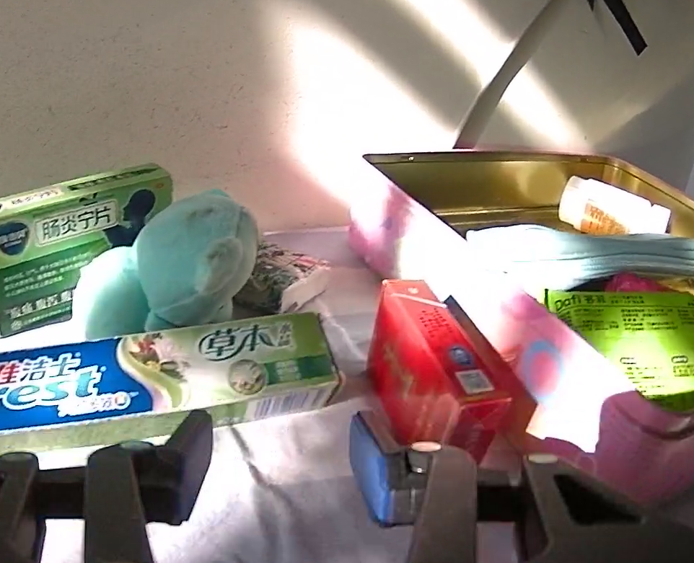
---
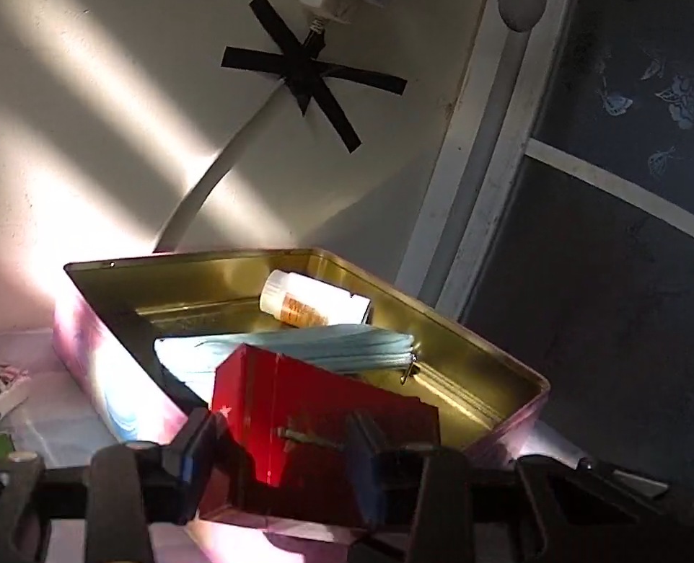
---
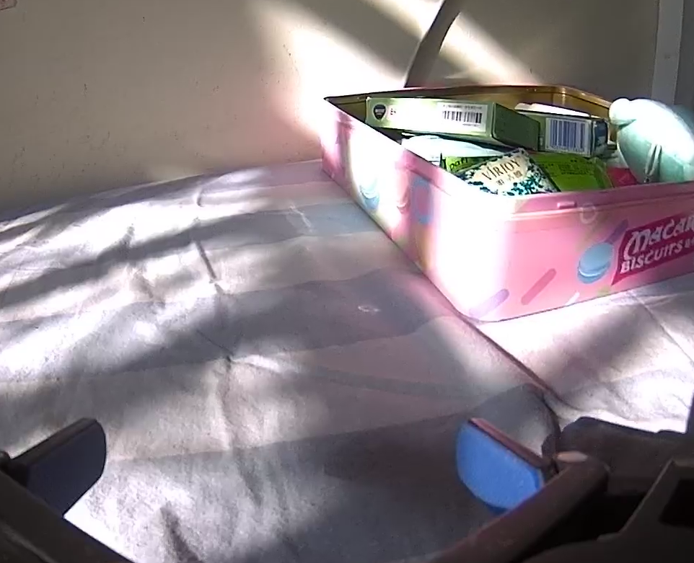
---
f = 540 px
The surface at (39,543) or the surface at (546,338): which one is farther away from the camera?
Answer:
surface at (546,338)
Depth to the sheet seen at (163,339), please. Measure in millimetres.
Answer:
274
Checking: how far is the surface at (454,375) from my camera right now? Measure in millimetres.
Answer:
247
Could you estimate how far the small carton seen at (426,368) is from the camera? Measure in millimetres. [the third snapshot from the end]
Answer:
212
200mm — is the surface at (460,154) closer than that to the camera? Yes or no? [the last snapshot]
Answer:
no
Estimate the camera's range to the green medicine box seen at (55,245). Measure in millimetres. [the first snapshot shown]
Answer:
265
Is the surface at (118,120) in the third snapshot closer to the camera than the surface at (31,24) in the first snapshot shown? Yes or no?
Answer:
no
